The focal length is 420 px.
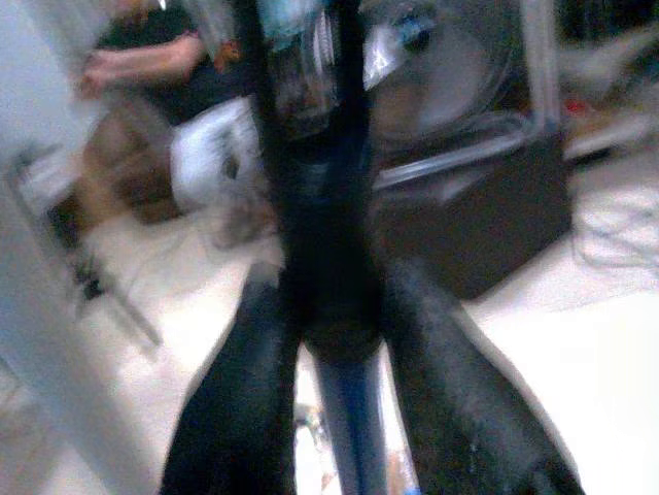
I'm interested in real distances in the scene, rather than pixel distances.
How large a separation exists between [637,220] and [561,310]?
359 millimetres

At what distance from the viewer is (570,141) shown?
899 millimetres

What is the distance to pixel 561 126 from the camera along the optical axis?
0.898m

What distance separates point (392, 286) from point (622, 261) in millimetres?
1058

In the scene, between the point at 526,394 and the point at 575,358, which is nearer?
the point at 526,394

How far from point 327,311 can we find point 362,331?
0.037ft

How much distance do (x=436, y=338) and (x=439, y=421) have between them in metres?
0.014

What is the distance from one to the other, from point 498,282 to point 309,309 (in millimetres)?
918

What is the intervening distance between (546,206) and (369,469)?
3.014 feet

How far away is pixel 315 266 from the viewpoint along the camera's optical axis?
8.5 centimetres

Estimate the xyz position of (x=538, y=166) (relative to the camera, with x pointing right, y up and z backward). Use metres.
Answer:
(0.433, 0.163, -0.865)

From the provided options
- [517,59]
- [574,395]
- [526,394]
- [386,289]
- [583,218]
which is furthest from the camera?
[583,218]

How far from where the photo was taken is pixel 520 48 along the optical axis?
84.2cm

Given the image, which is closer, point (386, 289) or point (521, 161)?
point (386, 289)

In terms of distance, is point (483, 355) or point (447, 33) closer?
point (483, 355)

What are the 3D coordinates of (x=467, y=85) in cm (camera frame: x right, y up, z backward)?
(29.1, 33.9, -87.8)

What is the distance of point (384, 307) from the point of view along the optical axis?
0.284ft

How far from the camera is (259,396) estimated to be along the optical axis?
6.2 cm

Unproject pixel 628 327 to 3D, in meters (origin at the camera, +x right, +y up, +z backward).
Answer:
(0.576, -0.160, -0.801)

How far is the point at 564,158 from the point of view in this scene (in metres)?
0.884

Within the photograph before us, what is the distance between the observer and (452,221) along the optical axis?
87.3 cm

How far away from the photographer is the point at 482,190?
2.727ft

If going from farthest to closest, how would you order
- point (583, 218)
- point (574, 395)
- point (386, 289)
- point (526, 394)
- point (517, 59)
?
point (583, 218)
point (517, 59)
point (574, 395)
point (386, 289)
point (526, 394)
